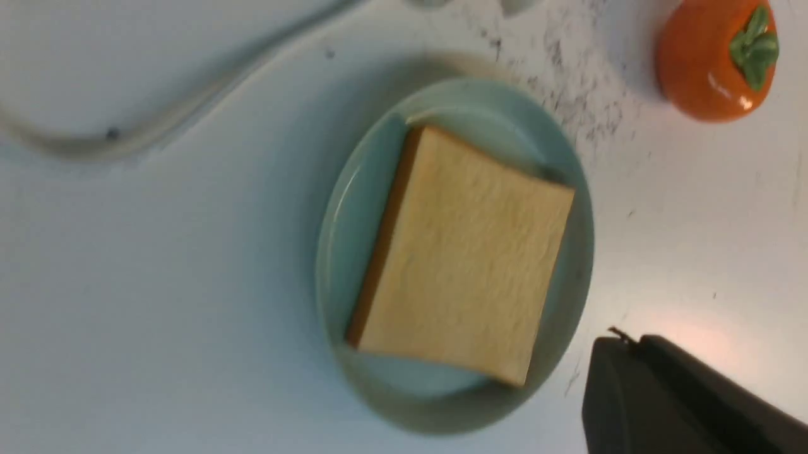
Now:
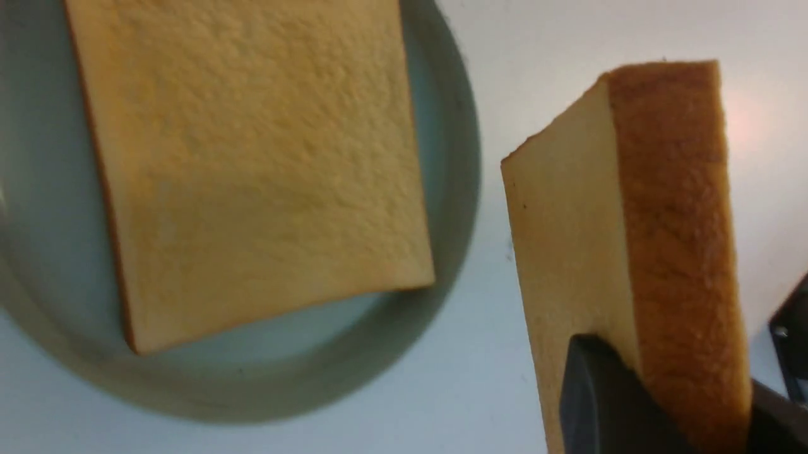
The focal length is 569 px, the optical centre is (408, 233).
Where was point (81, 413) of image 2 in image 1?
[276, 424]
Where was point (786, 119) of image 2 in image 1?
[774, 391]
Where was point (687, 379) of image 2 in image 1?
on the gripper
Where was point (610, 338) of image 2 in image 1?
on the gripper
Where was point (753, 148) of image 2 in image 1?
hidden
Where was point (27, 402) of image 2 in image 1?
[256, 405]
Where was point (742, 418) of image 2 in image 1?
on the gripper
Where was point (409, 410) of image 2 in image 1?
out of view
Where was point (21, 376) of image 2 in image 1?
[260, 387]
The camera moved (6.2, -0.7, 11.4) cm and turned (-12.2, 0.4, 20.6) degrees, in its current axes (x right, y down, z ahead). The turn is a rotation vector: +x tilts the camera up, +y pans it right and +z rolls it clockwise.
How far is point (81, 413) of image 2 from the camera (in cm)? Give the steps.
Match in image 1: (276, 424)
Lens distortion: small
Without the rotation = (276, 424) rotated by (12.2, -0.4, -20.6) degrees = (330, 331)
Shift in x = 330 − 81 = 249 px
Pixels from centre = 330 − 408 = -78 px
Depth = (focal length × move right − pixels from centre × move ahead) ÷ shift = (569 × 6.2 − (-78) × 11.4) ÷ 249 = (3527.8 − (-889.2)) ÷ 249 = 4417 ÷ 249 = 17.7 cm
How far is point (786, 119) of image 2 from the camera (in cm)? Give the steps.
Match in image 1: (774, 391)
Lens distortion: small
Without the rotation = (774, 391) rotated by (12.2, -0.4, -20.6) degrees = (775, 134)
Shift in y = 134 − 119 = 15 px
Pixels from centre = 134 − 233 = -99 px
Depth = (focal length × move down − pixels from centre × move ahead) ÷ shift = (569 × (-0.7) − (-99) × 11.4) ÷ 15 = (-398.3 − (-1128.6)) ÷ 15 = 730.3 ÷ 15 = 48.7 cm
